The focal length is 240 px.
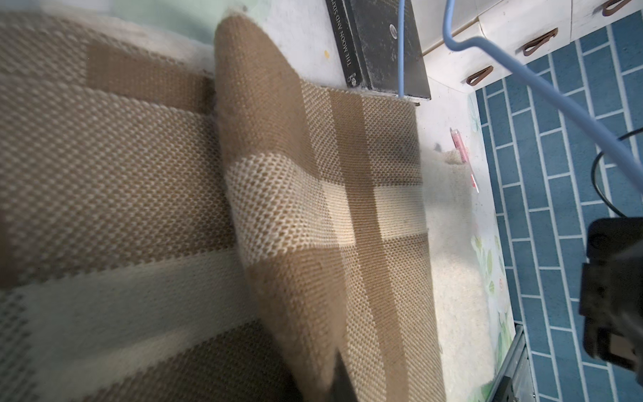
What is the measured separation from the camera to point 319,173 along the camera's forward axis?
125mm

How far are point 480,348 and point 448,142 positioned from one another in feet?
0.980

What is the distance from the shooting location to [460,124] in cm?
46.5

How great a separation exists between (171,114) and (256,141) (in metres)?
0.037

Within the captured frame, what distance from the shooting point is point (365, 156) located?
0.481 ft

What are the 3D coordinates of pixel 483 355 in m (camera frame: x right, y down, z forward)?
(0.244, 0.217, 0.356)

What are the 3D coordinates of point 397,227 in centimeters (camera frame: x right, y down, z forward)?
(4.7, 1.6, 14.9)

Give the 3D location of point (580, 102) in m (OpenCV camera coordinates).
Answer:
(0.534, -0.189, 0.513)

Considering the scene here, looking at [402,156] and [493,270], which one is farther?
[493,270]

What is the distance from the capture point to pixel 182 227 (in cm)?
8.8

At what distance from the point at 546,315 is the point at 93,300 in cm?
79.0

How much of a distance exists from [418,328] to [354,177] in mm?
91

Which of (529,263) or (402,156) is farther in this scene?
(529,263)

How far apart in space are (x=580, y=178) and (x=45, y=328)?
2.514 ft

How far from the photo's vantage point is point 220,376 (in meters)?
0.088

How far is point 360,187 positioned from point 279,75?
6.9 centimetres

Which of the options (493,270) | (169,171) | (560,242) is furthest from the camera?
(560,242)

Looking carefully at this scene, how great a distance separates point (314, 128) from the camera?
0.131 meters

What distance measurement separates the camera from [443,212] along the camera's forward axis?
300 millimetres

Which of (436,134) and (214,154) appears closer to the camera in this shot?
(214,154)

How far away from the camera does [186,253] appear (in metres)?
0.087

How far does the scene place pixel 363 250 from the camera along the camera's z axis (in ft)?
0.429

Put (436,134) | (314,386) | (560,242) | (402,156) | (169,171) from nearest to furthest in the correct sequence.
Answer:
(314,386), (169,171), (402,156), (436,134), (560,242)
